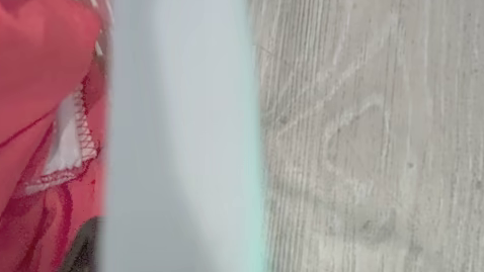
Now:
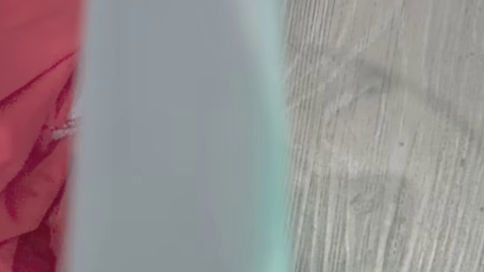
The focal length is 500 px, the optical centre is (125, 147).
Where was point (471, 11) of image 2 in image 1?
[469, 28]
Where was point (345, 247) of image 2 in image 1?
out of view
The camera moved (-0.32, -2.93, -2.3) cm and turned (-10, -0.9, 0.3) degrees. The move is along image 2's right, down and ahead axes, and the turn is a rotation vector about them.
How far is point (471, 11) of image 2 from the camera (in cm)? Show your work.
In image 1: (469, 28)
Lens distortion: too large to triangulate
Depth ≈ 23.4 cm
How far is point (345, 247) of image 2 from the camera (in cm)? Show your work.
In image 1: out of view, so can't triangulate
Depth ≈ 24.6 cm
